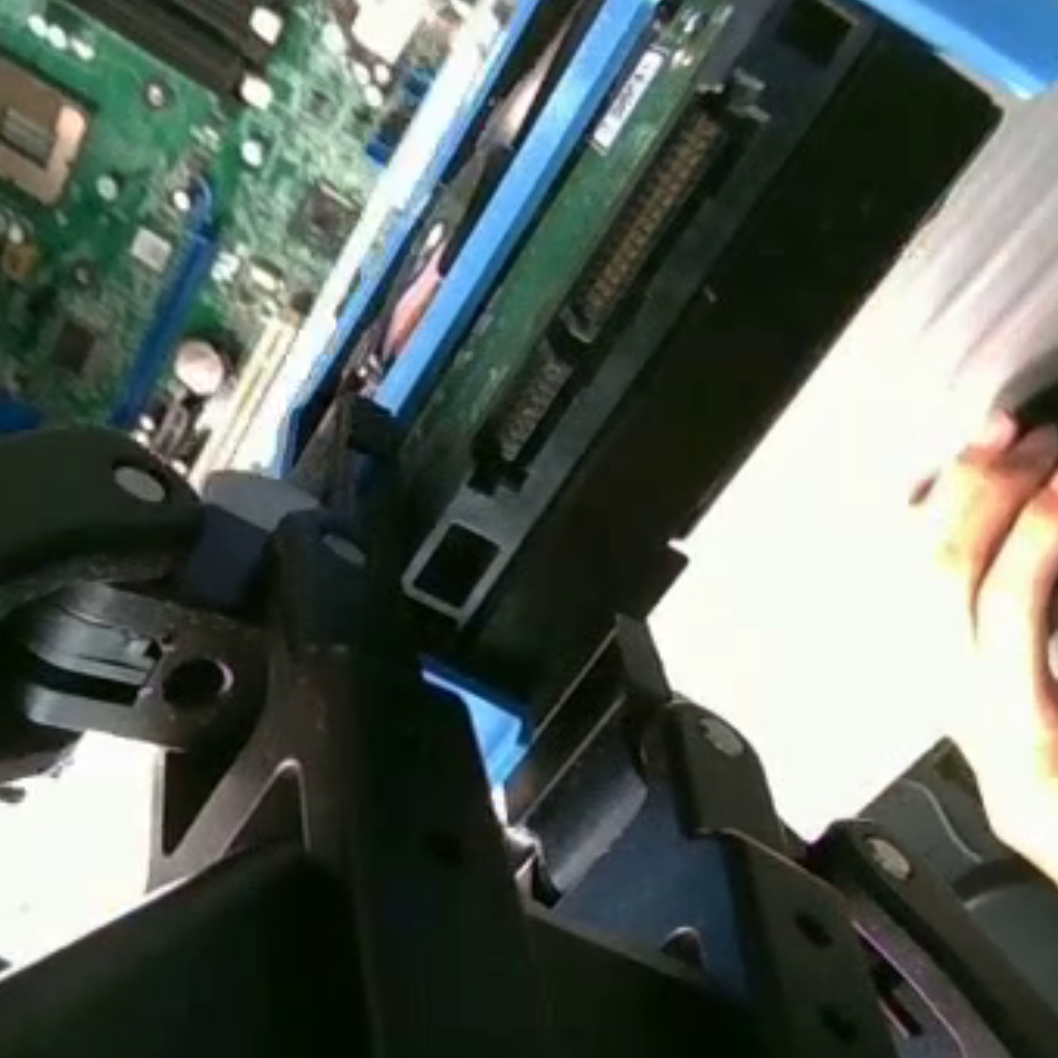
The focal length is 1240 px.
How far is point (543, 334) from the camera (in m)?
0.130
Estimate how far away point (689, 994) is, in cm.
9.2
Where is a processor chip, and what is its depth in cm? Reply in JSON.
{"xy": [29, 129], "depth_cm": 44.3}
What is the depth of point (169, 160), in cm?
43.8
